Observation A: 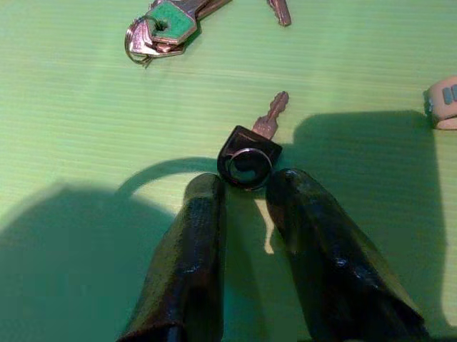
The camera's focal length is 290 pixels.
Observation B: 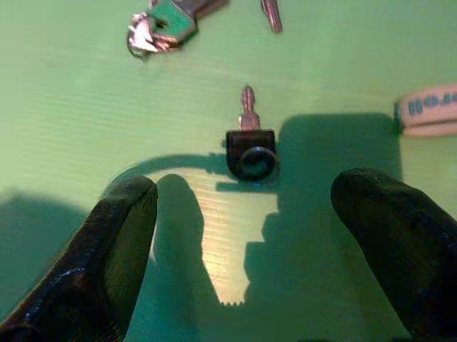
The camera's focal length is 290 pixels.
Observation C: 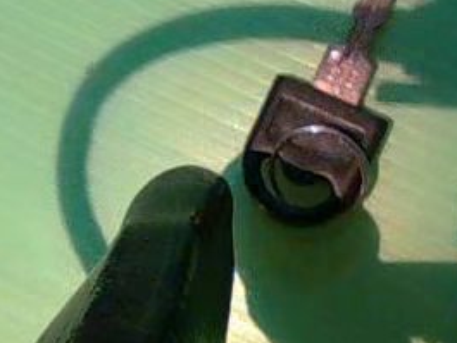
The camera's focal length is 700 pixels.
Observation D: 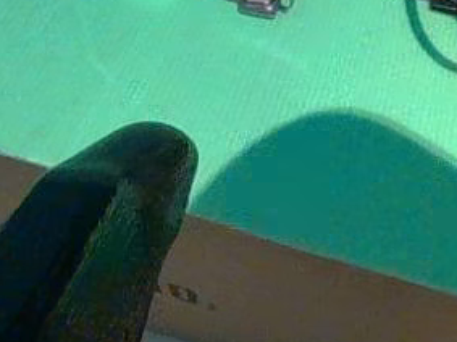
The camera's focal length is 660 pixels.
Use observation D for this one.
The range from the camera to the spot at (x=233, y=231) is 27.1 cm.
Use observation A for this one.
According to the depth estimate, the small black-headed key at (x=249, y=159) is 10.6 cm from the camera.
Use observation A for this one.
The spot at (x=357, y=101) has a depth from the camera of 10.7 cm.
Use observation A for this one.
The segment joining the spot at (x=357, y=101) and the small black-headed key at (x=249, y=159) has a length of 4.6 cm.
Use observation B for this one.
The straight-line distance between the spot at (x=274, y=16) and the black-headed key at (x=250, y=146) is 6.5 cm.
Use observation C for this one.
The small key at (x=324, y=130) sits 11.1 cm from the camera.
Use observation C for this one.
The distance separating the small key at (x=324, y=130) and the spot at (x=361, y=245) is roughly 2.1 cm.
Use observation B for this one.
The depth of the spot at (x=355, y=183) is 9.1 cm.
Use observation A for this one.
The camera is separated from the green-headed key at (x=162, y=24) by 12.0 cm.
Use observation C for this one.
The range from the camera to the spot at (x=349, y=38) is 11.4 cm.
